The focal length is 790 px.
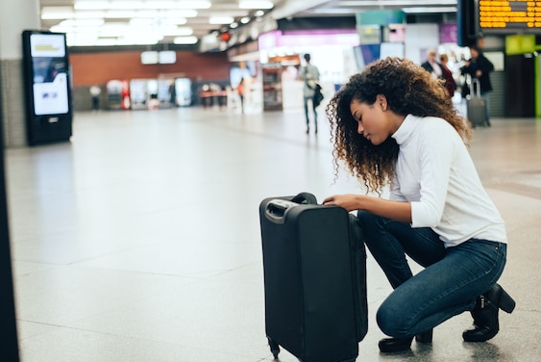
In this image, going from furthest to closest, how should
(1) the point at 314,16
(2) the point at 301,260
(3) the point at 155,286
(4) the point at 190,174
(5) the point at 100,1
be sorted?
(1) the point at 314,16
(5) the point at 100,1
(4) the point at 190,174
(3) the point at 155,286
(2) the point at 301,260

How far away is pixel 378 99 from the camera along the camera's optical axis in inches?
116

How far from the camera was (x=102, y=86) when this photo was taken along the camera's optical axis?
1962 inches

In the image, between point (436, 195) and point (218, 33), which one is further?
point (218, 33)

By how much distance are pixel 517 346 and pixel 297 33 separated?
101 ft

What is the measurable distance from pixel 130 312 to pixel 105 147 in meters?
11.6

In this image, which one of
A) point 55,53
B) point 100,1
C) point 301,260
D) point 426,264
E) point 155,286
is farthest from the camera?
point 100,1

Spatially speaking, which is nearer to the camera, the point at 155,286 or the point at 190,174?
the point at 155,286

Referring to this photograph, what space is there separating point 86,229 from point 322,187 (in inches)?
97.2

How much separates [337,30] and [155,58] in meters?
19.0

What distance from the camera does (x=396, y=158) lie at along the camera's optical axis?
10.3 ft

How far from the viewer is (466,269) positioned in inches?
114

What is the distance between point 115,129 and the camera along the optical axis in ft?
74.2

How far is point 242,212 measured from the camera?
6480 mm

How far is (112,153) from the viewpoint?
44.3ft

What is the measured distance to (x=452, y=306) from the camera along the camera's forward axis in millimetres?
2943

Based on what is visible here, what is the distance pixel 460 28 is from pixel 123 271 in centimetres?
896

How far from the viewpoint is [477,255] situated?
2940 millimetres

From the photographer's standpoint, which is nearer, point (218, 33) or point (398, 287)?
point (398, 287)

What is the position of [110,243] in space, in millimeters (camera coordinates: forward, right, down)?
(5509, -1106, 430)

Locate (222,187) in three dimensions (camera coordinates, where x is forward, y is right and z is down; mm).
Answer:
(8132, -492, 64)

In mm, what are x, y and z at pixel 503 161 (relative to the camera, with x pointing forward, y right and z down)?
(9422, 2754, -233)

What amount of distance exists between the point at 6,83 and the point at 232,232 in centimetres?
1157
